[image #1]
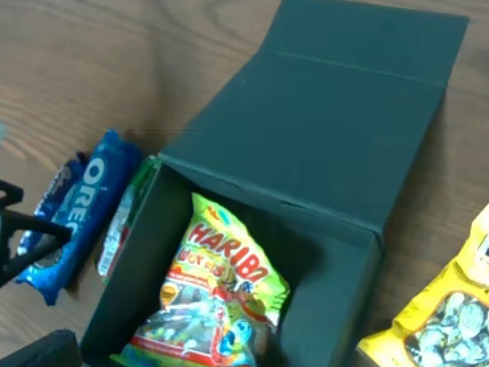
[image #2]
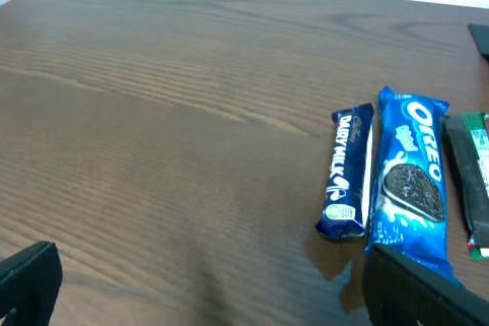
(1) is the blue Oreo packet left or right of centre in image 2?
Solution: Right.
